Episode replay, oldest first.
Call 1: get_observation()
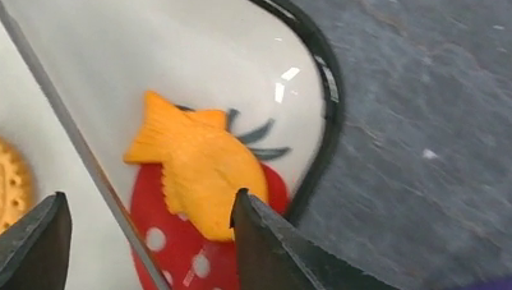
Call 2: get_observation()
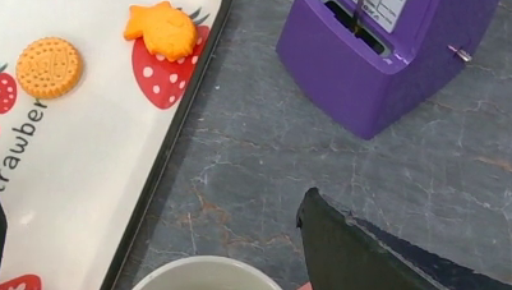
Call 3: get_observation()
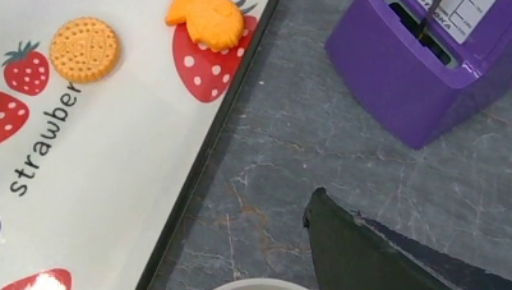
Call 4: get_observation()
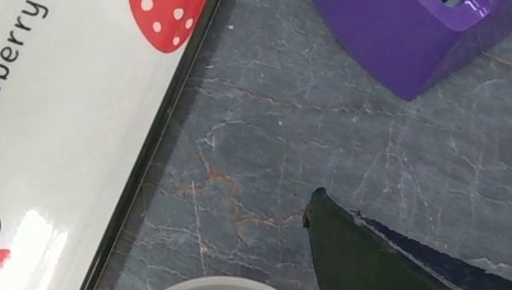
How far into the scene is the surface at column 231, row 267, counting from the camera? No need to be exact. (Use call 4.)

The camera is 0.28 m from the surface at column 231, row 267.

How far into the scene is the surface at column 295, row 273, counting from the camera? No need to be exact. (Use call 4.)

0.29 m.

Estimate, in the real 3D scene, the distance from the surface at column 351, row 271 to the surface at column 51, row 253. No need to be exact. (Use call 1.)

approx 0.06 m

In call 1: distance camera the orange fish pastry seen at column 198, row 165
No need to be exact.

Around 0.20 m.

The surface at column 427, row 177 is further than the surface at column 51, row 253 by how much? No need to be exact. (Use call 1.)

Around 0.13 m, I think.

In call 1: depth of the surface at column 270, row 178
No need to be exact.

It's about 0.21 m away.

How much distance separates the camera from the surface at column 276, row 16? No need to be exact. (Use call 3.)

Depth: 0.39 m.

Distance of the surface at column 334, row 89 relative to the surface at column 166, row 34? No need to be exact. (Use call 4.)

approx 0.10 m

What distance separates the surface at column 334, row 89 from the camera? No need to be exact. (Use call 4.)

It's roughly 0.31 m from the lens.

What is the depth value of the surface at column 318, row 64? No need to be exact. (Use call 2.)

0.36 m or so.

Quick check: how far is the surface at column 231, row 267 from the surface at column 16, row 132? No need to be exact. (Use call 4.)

It comes to 0.14 m.

